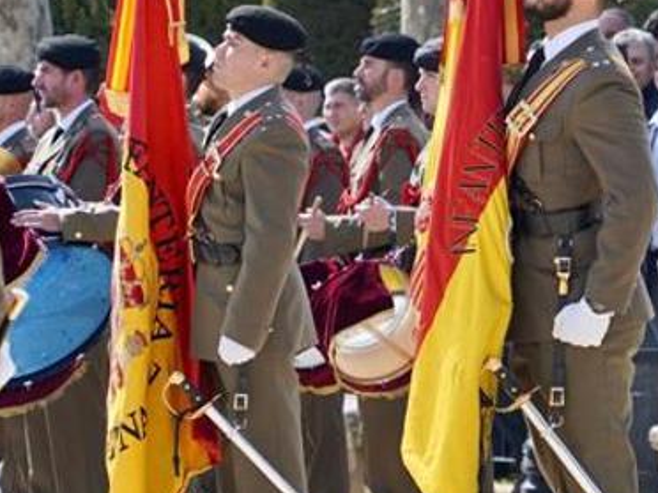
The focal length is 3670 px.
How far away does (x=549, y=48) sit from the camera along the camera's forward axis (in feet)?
35.4

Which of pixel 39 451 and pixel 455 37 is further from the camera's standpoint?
pixel 39 451

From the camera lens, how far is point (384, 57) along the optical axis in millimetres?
16470

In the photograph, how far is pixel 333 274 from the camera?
16107mm

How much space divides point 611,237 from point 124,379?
263cm

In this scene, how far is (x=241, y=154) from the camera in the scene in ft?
40.9

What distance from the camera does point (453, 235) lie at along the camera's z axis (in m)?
10.8

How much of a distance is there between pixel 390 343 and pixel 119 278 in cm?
196

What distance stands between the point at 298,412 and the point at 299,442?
111 millimetres

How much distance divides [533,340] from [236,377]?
200cm

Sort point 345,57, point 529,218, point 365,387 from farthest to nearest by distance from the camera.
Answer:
point 345,57 → point 365,387 → point 529,218

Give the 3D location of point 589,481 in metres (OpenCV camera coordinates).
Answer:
(0.76, 0.68, 10.62)

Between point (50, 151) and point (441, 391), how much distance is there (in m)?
5.63

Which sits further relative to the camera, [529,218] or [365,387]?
[365,387]

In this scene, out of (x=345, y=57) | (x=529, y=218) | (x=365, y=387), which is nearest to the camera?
(x=529, y=218)

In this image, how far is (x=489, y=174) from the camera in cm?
1073

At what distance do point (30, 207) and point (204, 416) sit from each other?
2623 mm

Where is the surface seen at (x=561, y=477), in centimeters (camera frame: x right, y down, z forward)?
(68, 68, 1075)

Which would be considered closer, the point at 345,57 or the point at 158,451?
the point at 158,451

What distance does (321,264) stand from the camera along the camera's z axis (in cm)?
1614

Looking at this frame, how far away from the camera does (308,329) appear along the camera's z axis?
510 inches

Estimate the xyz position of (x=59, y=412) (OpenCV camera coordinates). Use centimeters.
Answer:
(-118, 73, 1608)

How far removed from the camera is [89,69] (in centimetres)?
1651
